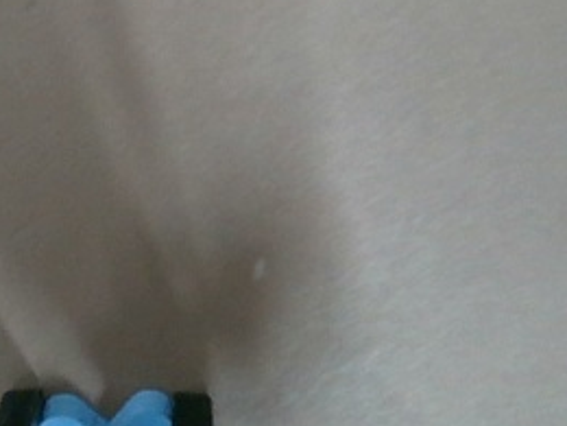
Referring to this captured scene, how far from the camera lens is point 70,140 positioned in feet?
0.461

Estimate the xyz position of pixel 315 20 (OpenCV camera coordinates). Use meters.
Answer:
(0.005, -0.032, 0.141)

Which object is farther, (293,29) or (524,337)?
(524,337)

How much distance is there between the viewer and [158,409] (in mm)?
152

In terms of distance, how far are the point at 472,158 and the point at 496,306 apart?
1.11 inches

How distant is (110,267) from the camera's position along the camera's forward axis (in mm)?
148

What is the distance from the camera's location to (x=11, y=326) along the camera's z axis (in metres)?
0.148

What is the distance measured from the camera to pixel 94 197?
0.472 ft

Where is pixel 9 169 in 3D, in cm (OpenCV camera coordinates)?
(-4.7, -0.7, 14.0)

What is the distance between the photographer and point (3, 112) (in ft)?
0.450

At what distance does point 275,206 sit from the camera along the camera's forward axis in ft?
0.490

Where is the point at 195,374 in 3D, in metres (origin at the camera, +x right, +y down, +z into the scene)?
(-0.016, 0.029, 0.156)

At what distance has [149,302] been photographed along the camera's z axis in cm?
15.1

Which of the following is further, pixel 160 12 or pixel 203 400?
pixel 203 400

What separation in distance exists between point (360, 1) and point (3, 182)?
68mm

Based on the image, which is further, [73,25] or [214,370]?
[214,370]

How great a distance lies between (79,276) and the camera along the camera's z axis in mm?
147

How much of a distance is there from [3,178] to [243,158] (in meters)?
0.041

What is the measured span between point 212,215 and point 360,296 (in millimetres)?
31

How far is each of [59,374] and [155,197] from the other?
3.8 cm

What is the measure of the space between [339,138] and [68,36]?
0.049 m
